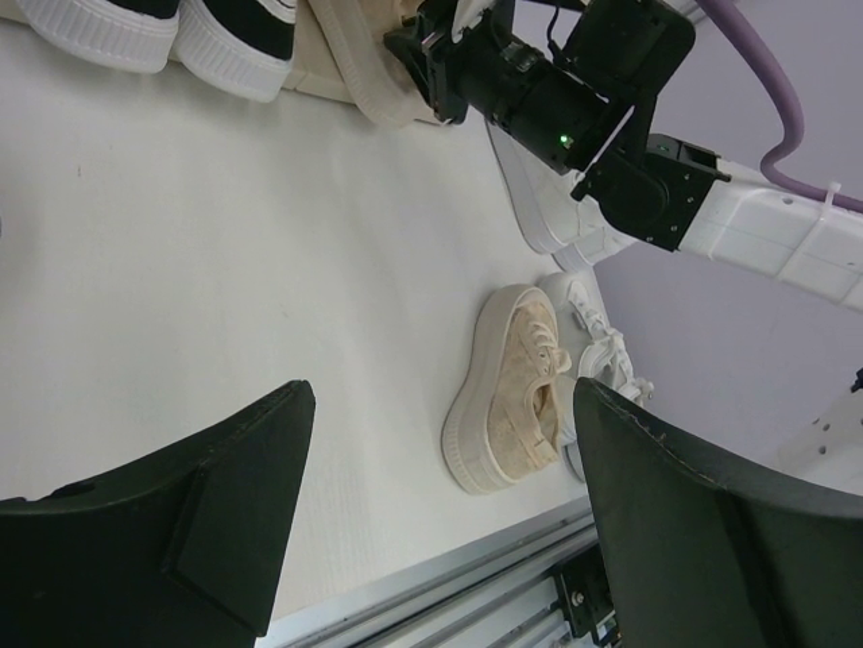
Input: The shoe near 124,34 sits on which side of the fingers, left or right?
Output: left
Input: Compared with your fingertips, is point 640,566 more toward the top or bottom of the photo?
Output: Bottom
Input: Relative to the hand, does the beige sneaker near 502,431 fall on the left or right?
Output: right
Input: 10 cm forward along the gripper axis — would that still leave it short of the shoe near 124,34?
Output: Yes
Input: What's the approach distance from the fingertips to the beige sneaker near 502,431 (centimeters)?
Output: 13.5
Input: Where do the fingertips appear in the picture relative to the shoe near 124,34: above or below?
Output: Below
